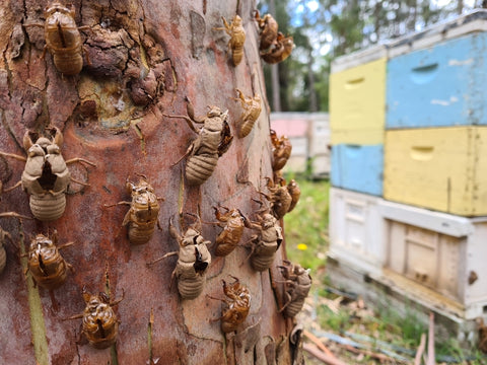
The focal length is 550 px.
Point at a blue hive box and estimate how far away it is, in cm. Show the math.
Position in the image: (358, 167)
Edges: (332, 155), (381, 179)
Size in pixels = √((381 - 332)² + (179 - 155)²) = 55 px
Real size ≈ 17.1 cm
Depth = focal length × real size / size in pixels = 550 × 17.1 / 55 = 171.0 cm
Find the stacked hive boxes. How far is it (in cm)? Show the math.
Position in the image: (357, 156)
Edges: (355, 264), (359, 53)
Size in pixels = √((359 - 355)² + (264 - 53)²) = 211 px
Real size ≈ 65.4 cm
Depth = focal length × real size / size in pixels = 550 × 65.4 / 211 = 170.5 cm
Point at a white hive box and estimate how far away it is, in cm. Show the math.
Position in the image: (356, 230)
Edges: (346, 190), (367, 272)
Size in pixels = √((367 - 346)² + (272 - 190)²) = 85 px
Real size ≈ 26.6 cm
Depth = focal length × real size / size in pixels = 550 × 26.6 / 85 = 172.1 cm
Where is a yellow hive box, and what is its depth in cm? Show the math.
Position in the image: (358, 103)
Edges: (352, 142), (366, 63)
Size in pixels = √((366 - 352)² + (142 - 63)²) = 80 px
Real size ≈ 24.6 cm
Depth = focal length × real size / size in pixels = 550 × 24.6 / 80 = 169.1 cm
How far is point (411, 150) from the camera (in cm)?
152.4
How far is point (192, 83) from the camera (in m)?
0.782
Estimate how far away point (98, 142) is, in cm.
75.0
